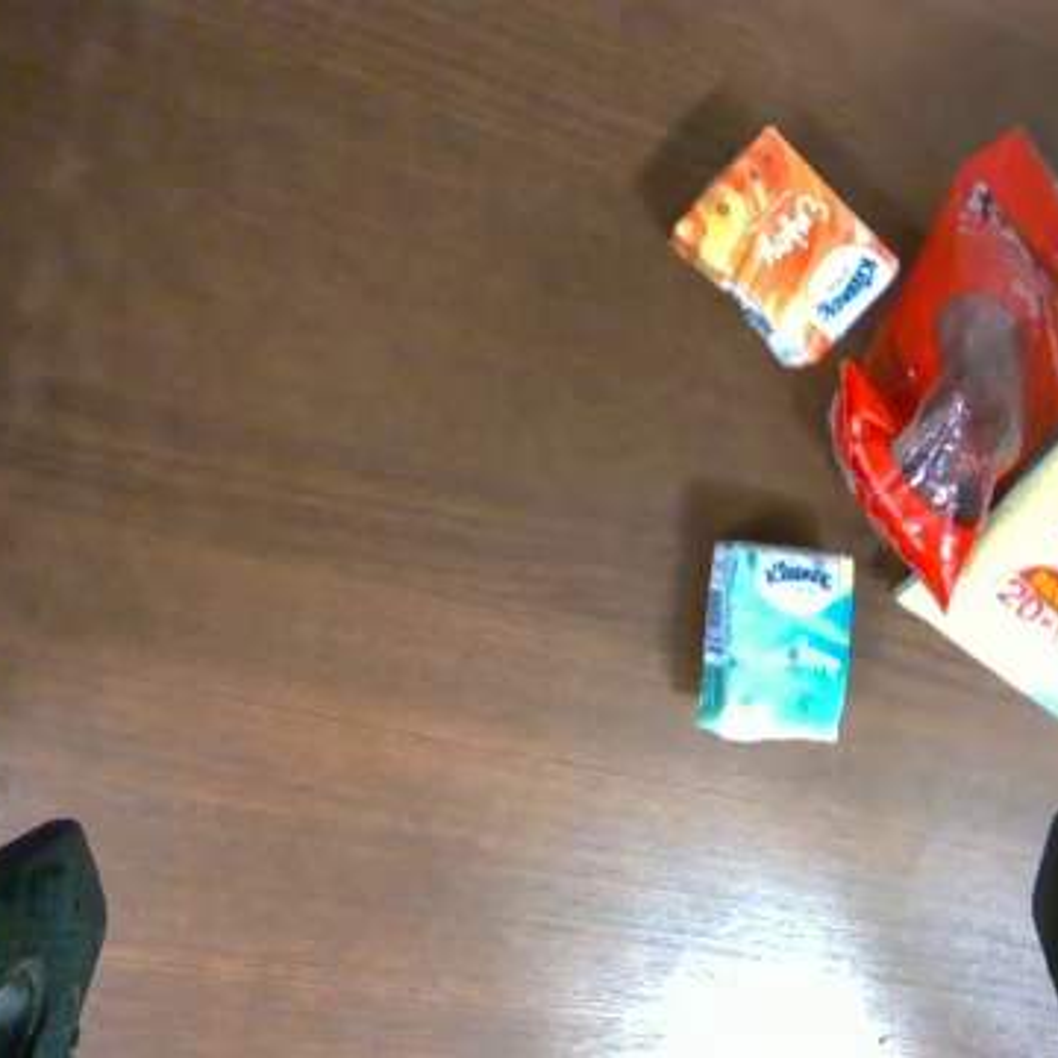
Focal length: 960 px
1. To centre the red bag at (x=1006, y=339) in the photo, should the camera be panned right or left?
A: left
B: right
B
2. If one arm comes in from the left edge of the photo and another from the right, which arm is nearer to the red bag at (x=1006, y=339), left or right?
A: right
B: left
A
